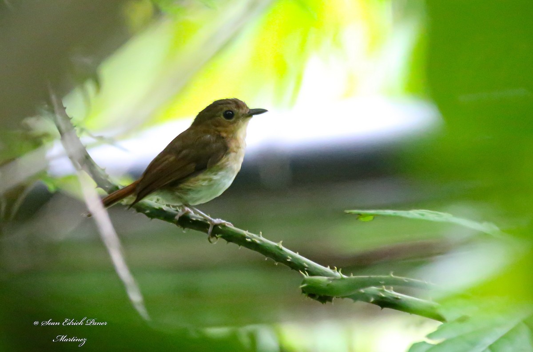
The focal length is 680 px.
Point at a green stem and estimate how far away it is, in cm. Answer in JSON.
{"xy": [261, 247], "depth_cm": 39.1}
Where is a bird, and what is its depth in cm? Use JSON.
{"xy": [196, 162], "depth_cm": 44.2}
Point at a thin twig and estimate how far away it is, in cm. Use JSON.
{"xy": [95, 200], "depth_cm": 45.9}
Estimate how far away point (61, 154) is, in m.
0.478
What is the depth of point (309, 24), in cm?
45.8
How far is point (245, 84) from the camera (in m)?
0.464
